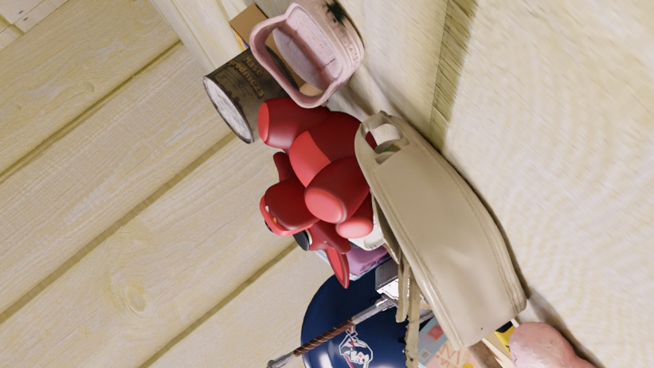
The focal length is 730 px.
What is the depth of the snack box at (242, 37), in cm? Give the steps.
Edge pixels: (246, 6), (307, 94)
Real size ≈ 13.2 cm
Size in pixels = √((307 − 246)² + (94 − 6)²) = 107 px
Depth = focal length × real size ÷ size in pixels = 730 × 13.2 ÷ 107 = 90.1 cm
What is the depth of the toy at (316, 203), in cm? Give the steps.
Edge pixels: (340, 111), (342, 285)
Real size ≈ 18.7 cm
Size in pixels = √((342 − 340)² + (285 − 111)²) = 174 px
Depth = focal length × real size ÷ size in pixels = 730 × 18.7 ÷ 174 = 78.5 cm
